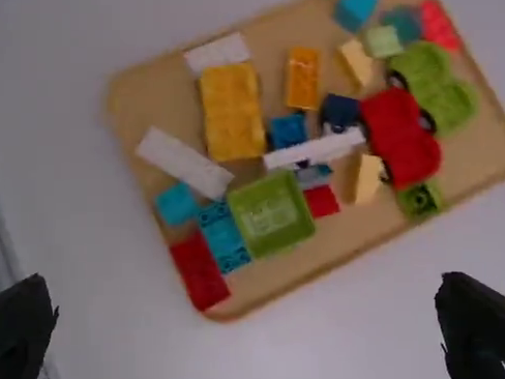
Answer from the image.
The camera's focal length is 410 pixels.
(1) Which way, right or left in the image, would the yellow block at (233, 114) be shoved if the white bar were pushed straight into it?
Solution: left
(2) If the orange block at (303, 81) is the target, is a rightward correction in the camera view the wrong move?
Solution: no
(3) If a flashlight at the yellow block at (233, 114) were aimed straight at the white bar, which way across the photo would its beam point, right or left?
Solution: right
